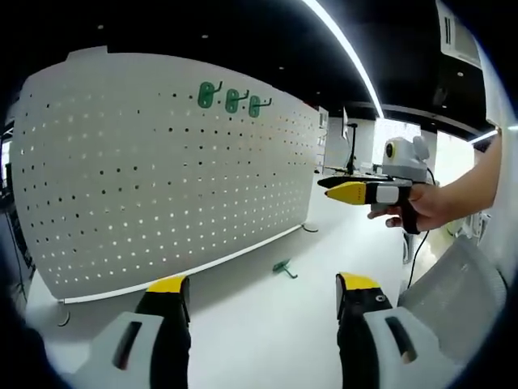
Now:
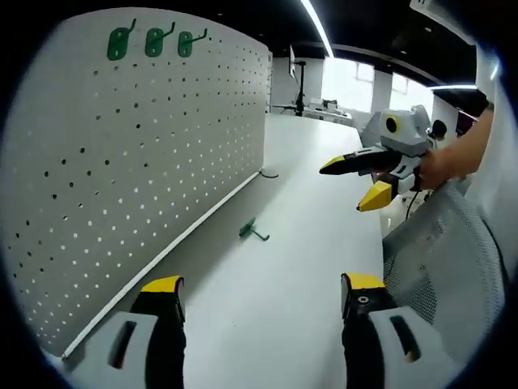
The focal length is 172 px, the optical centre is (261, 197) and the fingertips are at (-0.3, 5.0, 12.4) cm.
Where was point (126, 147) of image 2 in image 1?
[189, 176]
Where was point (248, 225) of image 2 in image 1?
[282, 264]
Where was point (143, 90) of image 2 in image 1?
[221, 137]
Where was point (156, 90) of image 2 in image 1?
[230, 139]
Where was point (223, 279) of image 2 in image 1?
[249, 299]
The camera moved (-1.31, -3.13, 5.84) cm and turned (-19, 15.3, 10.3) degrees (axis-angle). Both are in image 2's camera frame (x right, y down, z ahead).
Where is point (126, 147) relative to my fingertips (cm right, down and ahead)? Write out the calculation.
Same point in image 1: (189, 176)
Lens distortion: too large to triangulate
Estimated depth ≈ 14.8 cm
Right of the camera ≈ -15.7 cm
Down from the camera ≈ -5.9 cm
Offset = (right, down, depth) - fingertips = (-15.7, -5.9, 14.8) - (-0.3, 5.0, 12.4) = (-15.4, -10.9, 2.4) cm
If I closed now, would that point be between the fingertips? no
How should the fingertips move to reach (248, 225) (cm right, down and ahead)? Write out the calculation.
Same point in image 1: (282, 264)
Lens distortion: too large to triangulate
Estimated depth ≈ 30.2 cm
Right of the camera = (x - centre x) * depth / focal length = (248 - 261) * 30.2 / 172 = -2.3 cm
Down from the camera = (y - centre y) * depth / focal length = (225 - 197) * 30.2 / 172 = 4.9 cm
Offset = (right, down, depth) - fingertips = (-2.3, 4.9, 30.2) - (-0.3, 5.0, 12.4) = (-2.0, -0.1, 17.8) cm
If I closed now, would that point be between the fingertips? no
